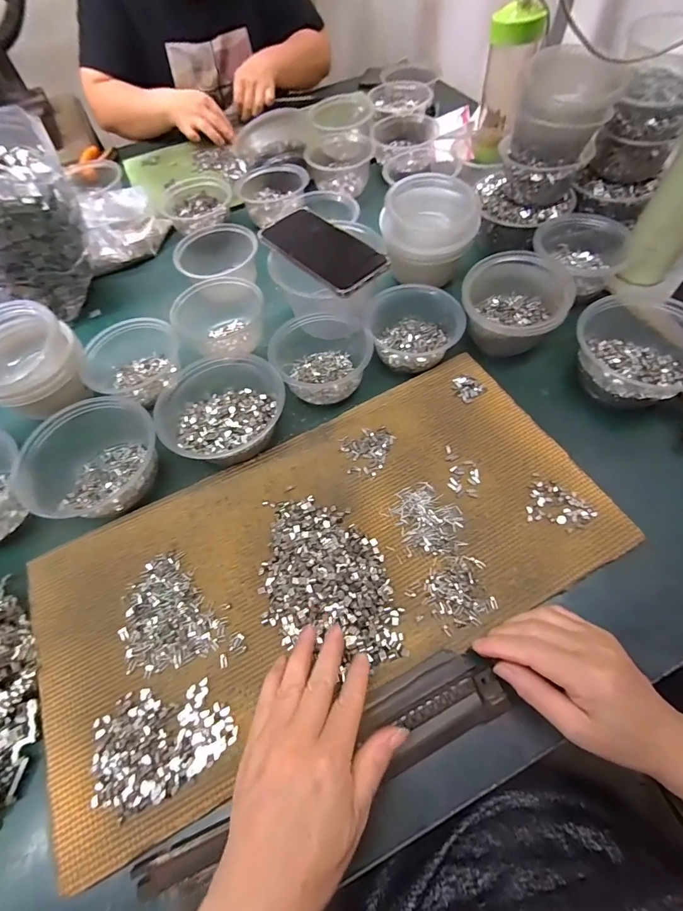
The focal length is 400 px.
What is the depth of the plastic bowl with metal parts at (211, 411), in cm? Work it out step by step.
Opposite edges: (153, 411), (282, 411)
Actual span ≈ 14.3 cm
Span in pixels = 282 - 153 = 129 px
Depth = focal length × actual span / span in pixels = 400 × 14.3 / 129 = 44.3 cm
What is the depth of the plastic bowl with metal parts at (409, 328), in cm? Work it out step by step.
Opposite edges: (365, 323), (466, 323)
Actual span ≈ 12.3 cm
Span in pixels = 466 - 365 = 101 px
Depth = focal length × actual span / span in pixels = 400 × 12.3 / 101 = 48.7 cm
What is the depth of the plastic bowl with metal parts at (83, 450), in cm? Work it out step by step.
Opposite edges: (14, 468), (157, 468)
Actual span ≈ 15.2 cm
Span in pixels = 157 - 14 = 143 px
Depth = focal length × actual span / span in pixels = 400 × 15.2 / 143 = 42.5 cm
